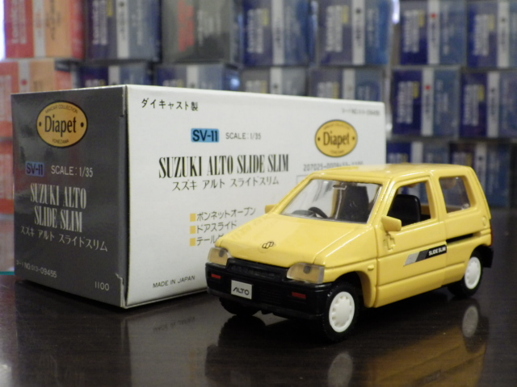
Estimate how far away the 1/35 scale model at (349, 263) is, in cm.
21.8
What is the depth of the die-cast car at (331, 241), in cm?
21.8
